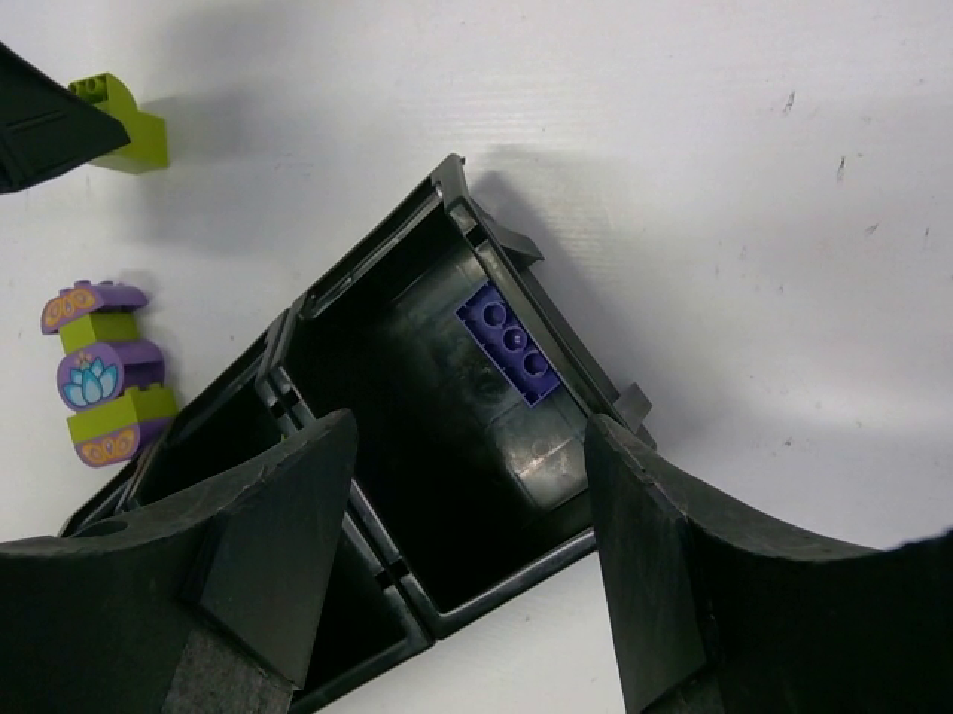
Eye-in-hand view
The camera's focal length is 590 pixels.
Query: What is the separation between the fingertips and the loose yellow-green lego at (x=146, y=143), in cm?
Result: Roughly 33.2 cm.
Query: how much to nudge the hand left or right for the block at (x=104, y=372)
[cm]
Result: 23.8 cm to the left.
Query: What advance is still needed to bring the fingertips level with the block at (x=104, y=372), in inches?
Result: Roughly 5.6 in.
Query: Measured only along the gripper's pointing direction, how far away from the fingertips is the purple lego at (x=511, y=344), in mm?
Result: Roughly 111 mm.
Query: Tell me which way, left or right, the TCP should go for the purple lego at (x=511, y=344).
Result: Right.
